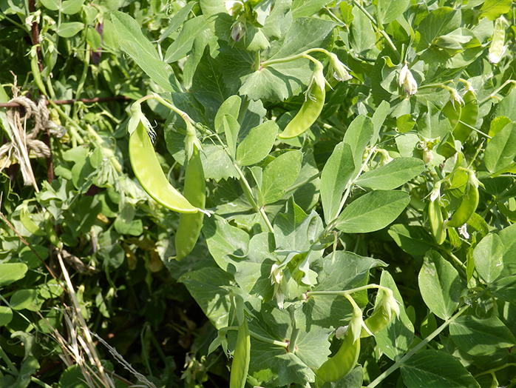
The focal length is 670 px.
Q1. The white pea flower @ (407, 81) or the unripe pea pod @ (194, 199): which one's larger?
A1. The unripe pea pod.

Q2. How wide does the broad green leaf @ (396, 326) measure?
A2. ~2.7 centimetres.

Q3. Give me the longest visible dimension of the broad green leaf @ (396, 326).
A3. ~6.1 centimetres.

Q4. Find the true width of the pale green stem @ (420, 344).
A4. ~0.3 centimetres.

